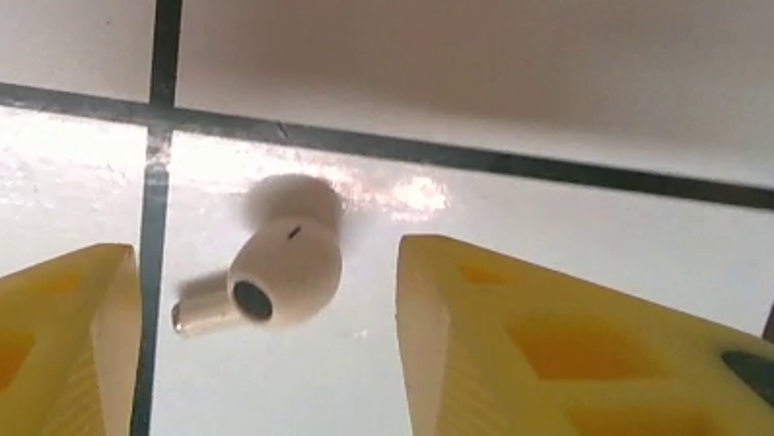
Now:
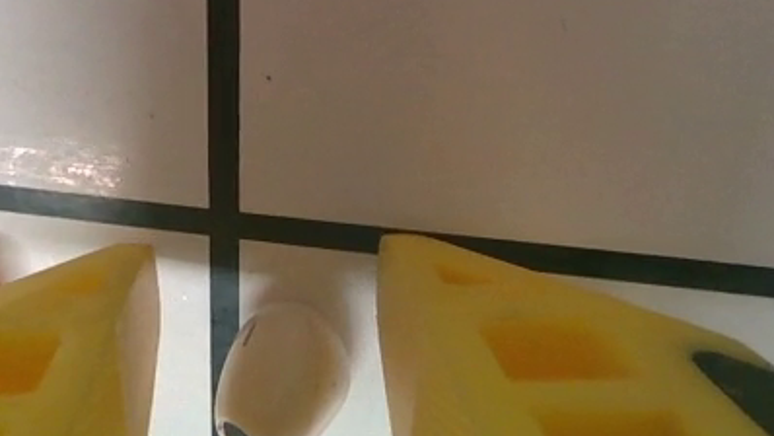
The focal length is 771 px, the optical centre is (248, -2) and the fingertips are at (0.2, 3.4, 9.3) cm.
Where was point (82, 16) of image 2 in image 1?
out of view
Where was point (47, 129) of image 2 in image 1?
[16, 31]
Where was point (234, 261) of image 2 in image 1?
[167, 149]
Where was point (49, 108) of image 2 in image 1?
[20, 12]
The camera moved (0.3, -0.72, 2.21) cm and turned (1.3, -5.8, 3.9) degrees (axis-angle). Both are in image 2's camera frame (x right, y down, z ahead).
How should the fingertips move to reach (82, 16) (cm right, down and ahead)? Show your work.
In image 1: out of view, so can't triangulate
Estimated depth ≈ 9.4 cm
Right of the camera = (x − centre x) × depth / focal length = (82 − 248) × 9.4 / 771 = -2.0 cm
Down from the camera = (y − centre y) × depth / focal length = (16 − (-2)) × 9.4 / 771 = 0.2 cm
From the fingertips = (right, down, depth) − fingertips = (-2.0, 0.2, 9.4) − (0.2, 3.4, 9.3) = (-2.2, -3.2, 0.1) cm
Would the fingertips close on that exact spot? no
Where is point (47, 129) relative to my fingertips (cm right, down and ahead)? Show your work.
In image 1: (16, 31)
Lens distortion: small
With the camera's turn undone = (16, 31) rotated by (-1.3, 5.8, -3.9) degrees = (102, 60)
Parallax in y = 60 − 129 = -69 px
Pixels from centre = 60 − (-2) = 62 px
Depth = (focal length × move down − pixels from centre × move ahead) / parallax = (771 × (-0.72) − 62 × 2.21) / (-69) = (-555.12 − 137.02) / (-69) = -692.14 / (-69) = 10.0 cm
Right of the camera = (x − centre x) × depth / focal length = (47 − 248) × 10.0 / 771 = -2.6 cm
Down from the camera = (y − centre y) × depth / focal length = (129 − (-2)) × 10.0 / 771 = 1.7 cm
From the fingertips = (right, down, depth) − fingertips = (-2.6, 1.7, 10.0) − (0.2, 3.4, 9.3) = (-2.8, -1.7, 0.7) cm
Would the fingertips close on that exact spot? maybe
